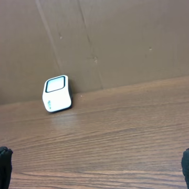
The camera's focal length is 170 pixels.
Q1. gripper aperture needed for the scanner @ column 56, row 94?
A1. 9 cm.

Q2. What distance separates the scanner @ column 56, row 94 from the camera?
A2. 55 cm.

